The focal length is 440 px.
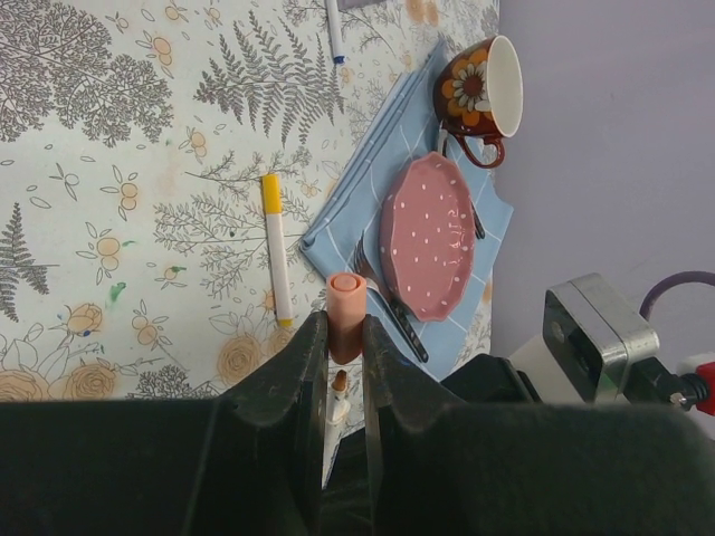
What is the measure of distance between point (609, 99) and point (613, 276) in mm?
257

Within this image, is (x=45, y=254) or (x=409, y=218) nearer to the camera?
(x=45, y=254)

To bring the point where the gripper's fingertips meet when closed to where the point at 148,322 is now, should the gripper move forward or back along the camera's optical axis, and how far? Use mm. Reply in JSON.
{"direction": "forward", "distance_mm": 130}

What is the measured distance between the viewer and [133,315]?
0.893 feet

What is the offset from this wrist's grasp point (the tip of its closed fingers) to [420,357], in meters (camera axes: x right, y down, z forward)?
(0.087, 0.084, 0.375)

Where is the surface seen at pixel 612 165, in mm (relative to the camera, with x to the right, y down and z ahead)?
(383, -154, 630)

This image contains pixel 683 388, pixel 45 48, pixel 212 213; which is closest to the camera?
pixel 683 388

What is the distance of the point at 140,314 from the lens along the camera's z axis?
27.5cm

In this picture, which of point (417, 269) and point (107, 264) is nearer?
point (107, 264)

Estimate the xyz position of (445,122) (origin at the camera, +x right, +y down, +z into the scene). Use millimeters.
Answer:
(116, -180, 526)

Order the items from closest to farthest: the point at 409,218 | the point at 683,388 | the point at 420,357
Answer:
the point at 683,388, the point at 409,218, the point at 420,357

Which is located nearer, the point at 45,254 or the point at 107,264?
the point at 45,254

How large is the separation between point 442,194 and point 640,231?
0.305 meters

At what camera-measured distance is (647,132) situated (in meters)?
0.602

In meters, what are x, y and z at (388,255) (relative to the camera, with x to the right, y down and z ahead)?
(0.040, -0.017, 0.443)

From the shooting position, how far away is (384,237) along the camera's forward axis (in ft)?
1.462

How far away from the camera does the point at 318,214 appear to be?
39.4 centimetres

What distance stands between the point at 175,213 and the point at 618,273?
611mm

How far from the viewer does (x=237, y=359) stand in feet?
1.096

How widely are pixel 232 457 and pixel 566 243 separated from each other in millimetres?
723

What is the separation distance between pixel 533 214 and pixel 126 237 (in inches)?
24.32

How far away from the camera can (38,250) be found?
0.232m

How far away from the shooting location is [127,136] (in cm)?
26.4

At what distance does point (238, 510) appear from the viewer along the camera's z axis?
4.6cm

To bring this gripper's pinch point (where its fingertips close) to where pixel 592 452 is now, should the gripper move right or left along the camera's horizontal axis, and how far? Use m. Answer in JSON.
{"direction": "right", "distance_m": 0.019}

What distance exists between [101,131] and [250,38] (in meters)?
0.140

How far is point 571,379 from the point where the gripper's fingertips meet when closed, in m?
0.114
